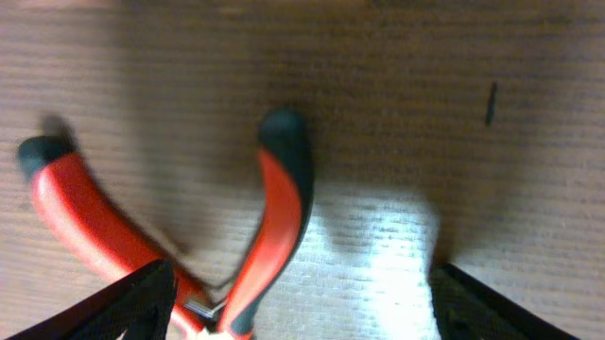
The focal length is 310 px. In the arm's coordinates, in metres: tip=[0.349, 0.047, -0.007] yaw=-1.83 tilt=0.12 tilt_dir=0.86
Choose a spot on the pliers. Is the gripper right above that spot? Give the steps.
Pliers: at (87, 222)
Going straight down, the gripper lands at: (304, 264)
Gap right in the image ≈ -0.065 m
Gap up in the image ≈ 0.017 m
Image right, in the arm's axes = (cos(yaw), sin(yaw)) = (cos(-1.83), sin(-1.83)) = (-0.256, -0.967)
Image up, in the arm's axes = (-sin(yaw), cos(yaw)) = (0.967, -0.256)
Move = gap right * image right + gap up * image up = -0.065 * (-0.256, -0.967) + 0.017 * (0.967, -0.256) = (0.033, 0.059) m
New position = tip + move = (0.349, 0.047) + (0.033, 0.059) = (0.382, 0.106) m
Length of the move = sqrt(0.033^2 + 0.059^2) = 0.068 m
Lined up (within 0.02 m)? 0.068 >= 0.02, so no
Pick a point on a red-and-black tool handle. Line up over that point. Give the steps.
Red-and-black tool handle: at (286, 164)
Going straight down, the gripper lands at: (304, 264)
Gap right in the image ≈ -0.003 m
Gap up in the image ≈ 0.040 m
Image right, in the arm's axes = (cos(yaw), sin(yaw)) = (cos(-1.83), sin(-1.83)) = (-0.256, -0.967)
Image up, in the arm's axes = (-sin(yaw), cos(yaw)) = (0.967, -0.256)
Move = gap right * image right + gap up * image up = -0.003 * (-0.256, -0.967) + 0.040 * (0.967, -0.256) = (0.039, -0.007) m
New position = tip + move = (0.349, 0.047) + (0.039, -0.007) = (0.388, 0.040) m
Length of the move = sqrt(0.039^2 + (-0.007)^2) = 0.040 m
Lined up before the move (within 0.02 m)? 0.040 >= 0.02, so no
